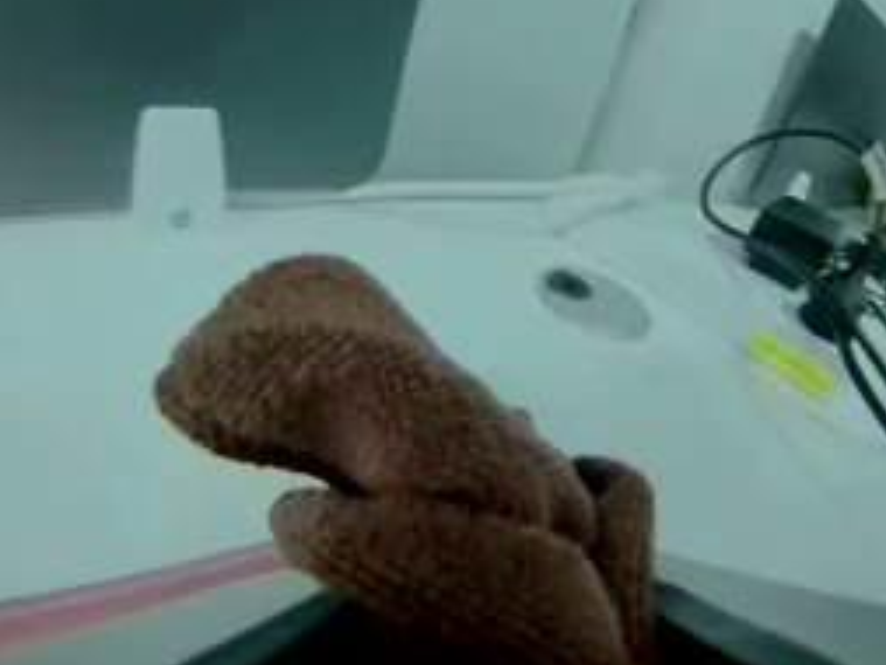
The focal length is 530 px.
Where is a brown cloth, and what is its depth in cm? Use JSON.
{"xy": [446, 523], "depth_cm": 6.6}
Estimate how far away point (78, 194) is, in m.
0.193
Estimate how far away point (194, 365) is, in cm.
6.8
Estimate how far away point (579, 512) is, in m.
0.082
